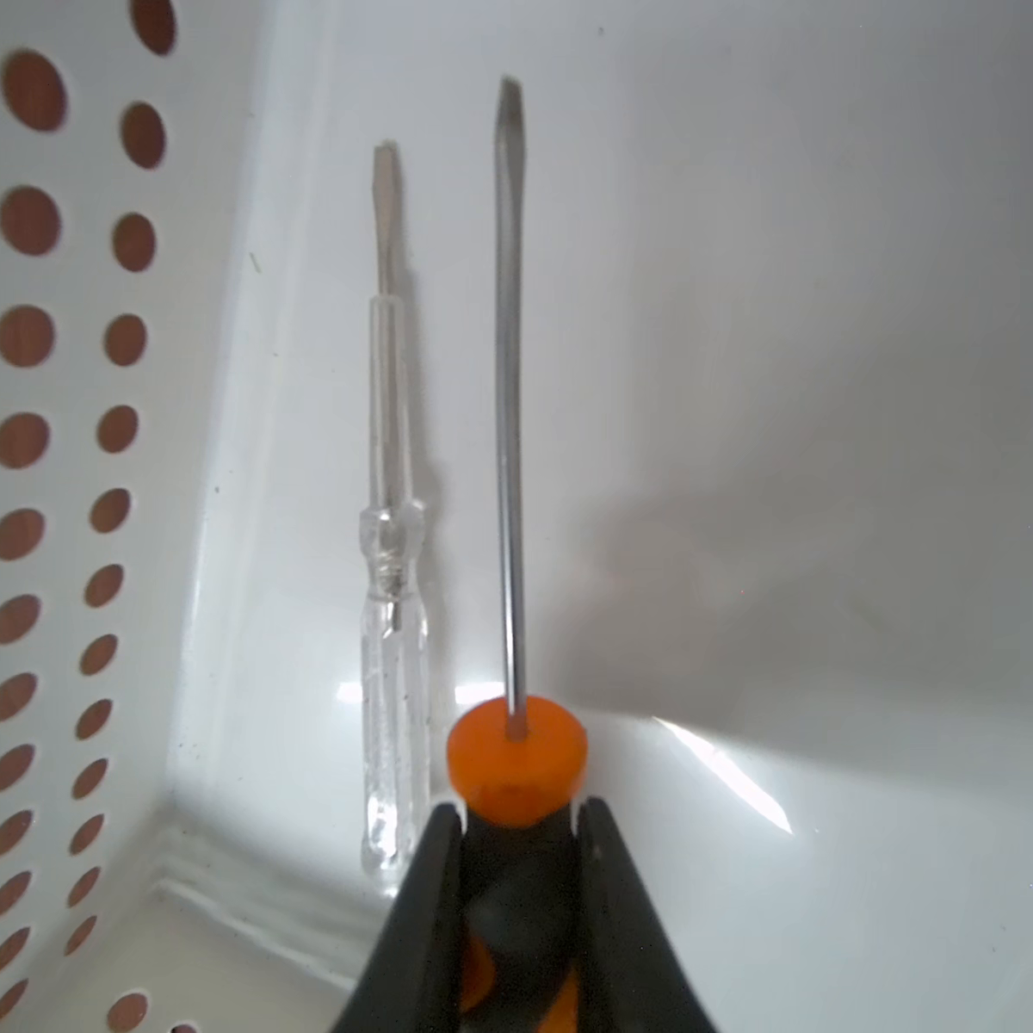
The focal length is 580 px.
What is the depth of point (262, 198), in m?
0.11
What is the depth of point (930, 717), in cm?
10.0
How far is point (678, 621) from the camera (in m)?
0.11
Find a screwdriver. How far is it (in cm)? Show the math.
Pixel: (393, 518)
Opposite edges: (360, 517), (423, 517)
Size in pixels = 423 - 360 = 63 px
Real size ~ 1.3 cm
Distance from the camera = focal length * real size / size in pixels = 580 * 1.3 / 63 = 12.0 cm
